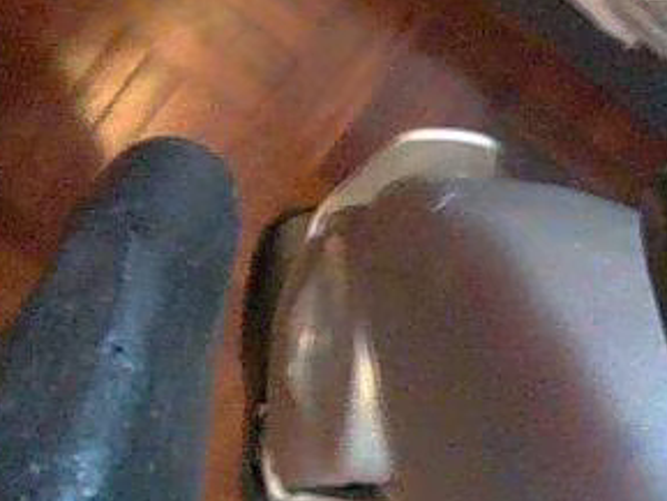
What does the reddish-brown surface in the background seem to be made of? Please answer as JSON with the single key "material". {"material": "wood"}
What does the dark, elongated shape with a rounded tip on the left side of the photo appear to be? It appears to be a finger of the gripper.
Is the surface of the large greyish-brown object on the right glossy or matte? The surface is glossy, with visible bright reflections.
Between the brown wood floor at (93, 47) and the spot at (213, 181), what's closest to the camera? the spot at (213, 181)
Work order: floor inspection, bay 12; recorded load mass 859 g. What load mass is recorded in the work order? 859 g
